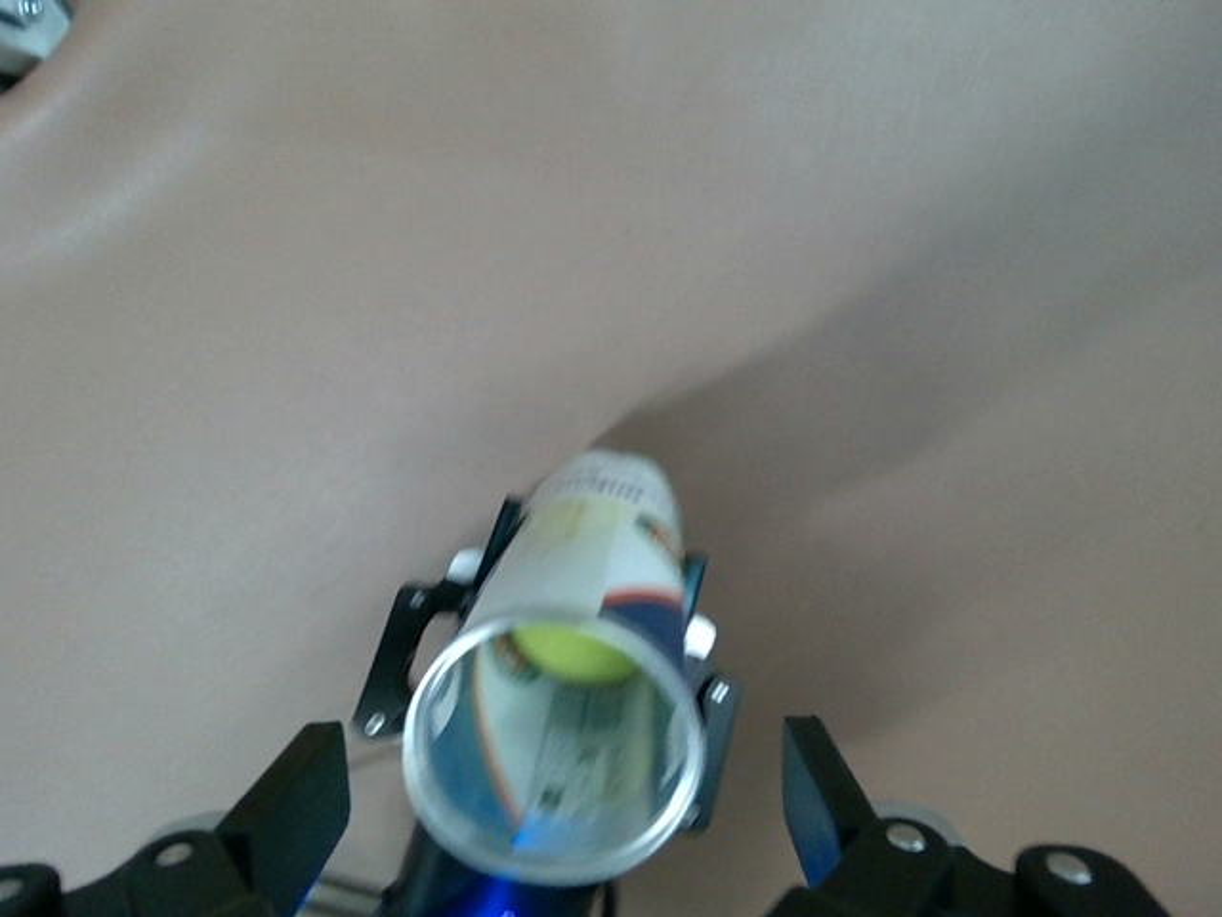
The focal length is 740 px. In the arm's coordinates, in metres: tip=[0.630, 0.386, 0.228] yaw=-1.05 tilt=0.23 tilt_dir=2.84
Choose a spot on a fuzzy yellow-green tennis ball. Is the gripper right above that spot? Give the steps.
Fuzzy yellow-green tennis ball: pixel (562, 650)
Spot straight below the gripper: (663, 460)
Gap right in the image ≈ -0.013 m
Gap up in the image ≈ -0.010 m
Image right, in the arm's axes = (cos(yaw), sin(yaw)) = (cos(-1.05), sin(-1.05)) = (0.498, -0.867)
Image up, in the arm's axes = (-sin(yaw), cos(yaw)) = (0.867, 0.498)
Move = gap right × image right + gap up × image up = -0.013 × (0.498, -0.867) + (-0.010) × (0.867, 0.498) = (-0.015, 0.006) m
Goal = tip + move = (0.630, 0.386) + (-0.015, 0.006) = (0.615, 0.392) m
Length of the move = √((-0.015)² + 0.006²) = 0.016 m
Lined up (within 0.02 m)? 0.016 < 0.02, so yes
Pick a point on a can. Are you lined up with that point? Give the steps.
Can: pixel (554, 734)
Spot straight below the gripper: (663, 460)
Gap right in the image ≈ -0.012 m
Gap up in the image ≈ -0.030 m
Image right, in the arm's axes = (cos(yaw), sin(yaw)) = (cos(-1.05), sin(-1.05)) = (0.498, -0.867)
Image up, in the arm's axes = (-sin(yaw), cos(yaw)) = (0.867, 0.498)
Move = gap right × image right + gap up × image up = -0.012 × (0.498, -0.867) + (-0.030) × (0.867, 0.498) = (-0.032, -0.005) m
Goal = tip + move = (0.630, 0.386) + (-0.032, -0.005) = (0.598, 0.381) m
Length of the move = √((-0.032)² + (-0.005)²) = 0.032 m
Lined up (within 0.02 m)? 0.032 ≥ 0.02, so no
